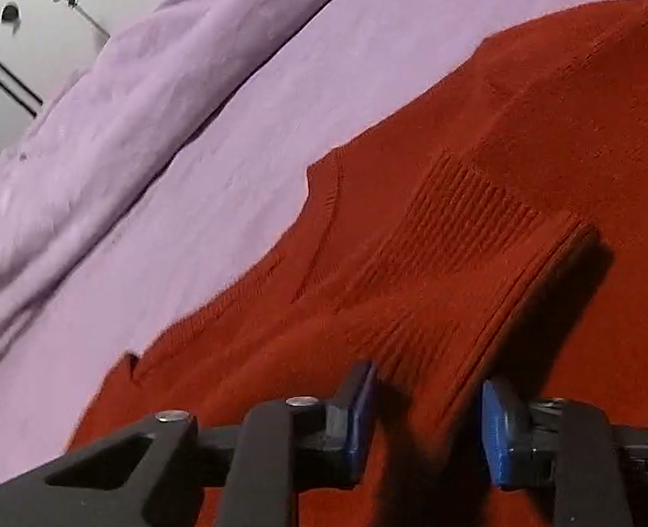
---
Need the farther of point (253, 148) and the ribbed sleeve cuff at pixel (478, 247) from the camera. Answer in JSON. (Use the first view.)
{"result": "point (253, 148)"}

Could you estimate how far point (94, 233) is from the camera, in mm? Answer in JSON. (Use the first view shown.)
{"result_mm": 638}

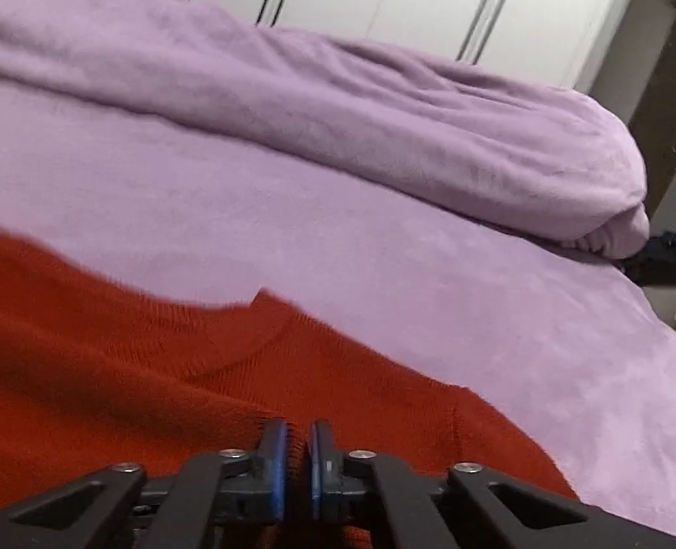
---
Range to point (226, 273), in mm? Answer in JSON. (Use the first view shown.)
{"result_mm": 338}

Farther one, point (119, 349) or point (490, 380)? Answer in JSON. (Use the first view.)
{"result": "point (119, 349)"}

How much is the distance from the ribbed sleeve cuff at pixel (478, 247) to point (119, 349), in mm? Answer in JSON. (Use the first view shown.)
{"result_mm": 327}

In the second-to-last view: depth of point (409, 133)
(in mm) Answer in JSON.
{"result_mm": 242}

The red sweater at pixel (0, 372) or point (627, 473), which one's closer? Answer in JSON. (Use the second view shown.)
{"result": "red sweater at pixel (0, 372)"}

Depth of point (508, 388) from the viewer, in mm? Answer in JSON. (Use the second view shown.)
{"result_mm": 266}

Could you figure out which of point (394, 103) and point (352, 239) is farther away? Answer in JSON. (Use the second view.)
{"result": "point (394, 103)"}

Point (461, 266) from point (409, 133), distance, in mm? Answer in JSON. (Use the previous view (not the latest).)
{"result_mm": 108}

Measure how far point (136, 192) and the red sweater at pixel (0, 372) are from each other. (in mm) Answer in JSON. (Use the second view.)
{"result_mm": 210}

